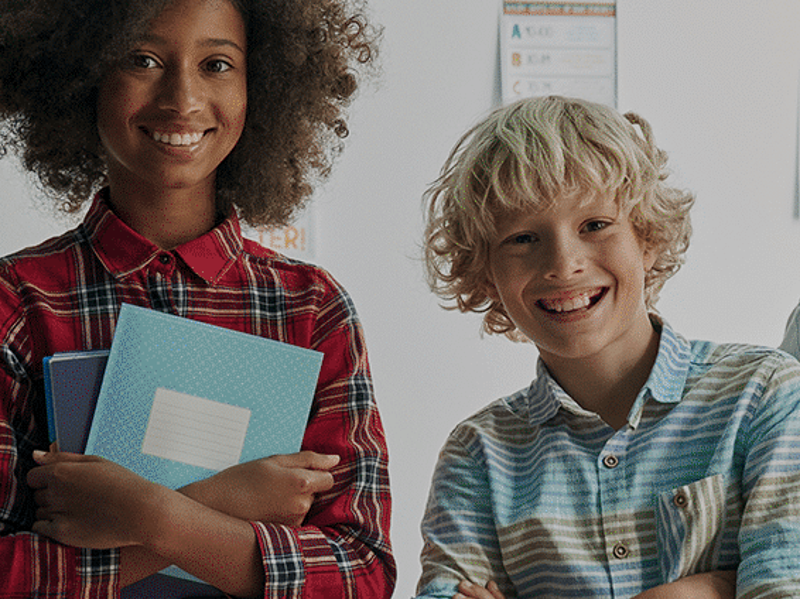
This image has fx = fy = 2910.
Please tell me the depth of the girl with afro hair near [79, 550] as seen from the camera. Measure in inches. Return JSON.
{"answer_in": 97.0}

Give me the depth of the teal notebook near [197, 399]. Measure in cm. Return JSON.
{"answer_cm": 250.3}

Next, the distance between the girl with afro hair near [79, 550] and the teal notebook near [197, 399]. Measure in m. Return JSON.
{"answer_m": 0.168}

